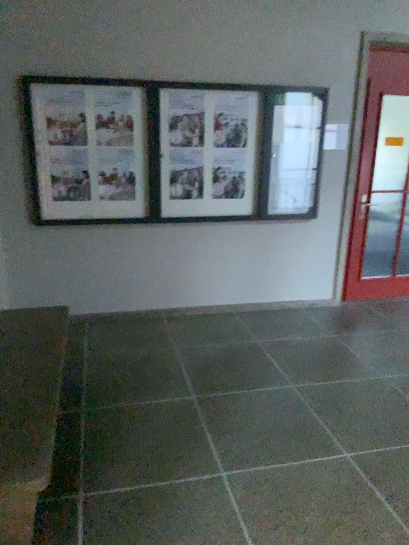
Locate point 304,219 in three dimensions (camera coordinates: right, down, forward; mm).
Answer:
(943, -441, 4258)

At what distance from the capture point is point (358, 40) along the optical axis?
3902mm

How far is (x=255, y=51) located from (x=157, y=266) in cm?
198

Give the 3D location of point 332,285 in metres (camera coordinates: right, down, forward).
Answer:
(1.27, 0.19, 4.50)

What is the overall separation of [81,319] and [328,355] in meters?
2.10

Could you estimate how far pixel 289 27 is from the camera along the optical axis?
374 cm

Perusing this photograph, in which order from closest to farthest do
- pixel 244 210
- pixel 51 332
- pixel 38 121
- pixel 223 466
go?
pixel 223 466 → pixel 51 332 → pixel 38 121 → pixel 244 210

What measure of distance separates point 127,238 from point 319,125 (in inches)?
77.3

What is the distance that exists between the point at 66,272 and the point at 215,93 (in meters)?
1.95

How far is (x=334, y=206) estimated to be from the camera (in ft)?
14.1

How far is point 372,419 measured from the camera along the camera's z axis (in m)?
2.69

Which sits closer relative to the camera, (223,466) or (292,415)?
(223,466)

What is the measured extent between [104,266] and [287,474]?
2.37 meters

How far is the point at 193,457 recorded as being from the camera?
92.4 inches

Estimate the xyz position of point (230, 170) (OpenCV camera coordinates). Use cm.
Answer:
(23, -84, 397)

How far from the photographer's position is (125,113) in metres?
3.63

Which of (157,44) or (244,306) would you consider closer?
(157,44)

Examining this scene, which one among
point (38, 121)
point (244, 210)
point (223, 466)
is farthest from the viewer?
point (244, 210)

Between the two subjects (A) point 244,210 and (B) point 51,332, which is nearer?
(B) point 51,332

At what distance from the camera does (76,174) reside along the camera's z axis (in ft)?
12.1

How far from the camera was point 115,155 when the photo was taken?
3.71 metres

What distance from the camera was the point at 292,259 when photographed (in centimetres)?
435

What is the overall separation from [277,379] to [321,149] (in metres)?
2.15
